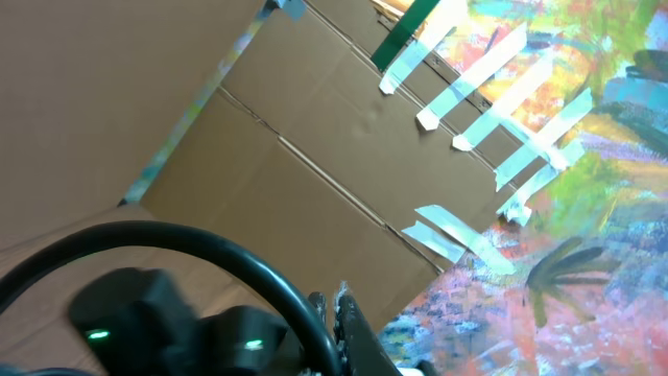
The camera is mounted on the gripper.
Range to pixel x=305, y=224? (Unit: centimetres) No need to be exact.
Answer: Approx. 99 centimetres.
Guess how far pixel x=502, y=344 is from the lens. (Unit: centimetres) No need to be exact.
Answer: Approx. 102 centimetres.
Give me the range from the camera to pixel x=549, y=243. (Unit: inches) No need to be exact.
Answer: Approx. 37 inches.
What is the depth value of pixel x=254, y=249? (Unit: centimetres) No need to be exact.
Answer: Approx. 102 centimetres.
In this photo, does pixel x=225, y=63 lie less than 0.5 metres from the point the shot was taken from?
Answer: No.
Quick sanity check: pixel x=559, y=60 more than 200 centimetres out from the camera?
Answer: No.
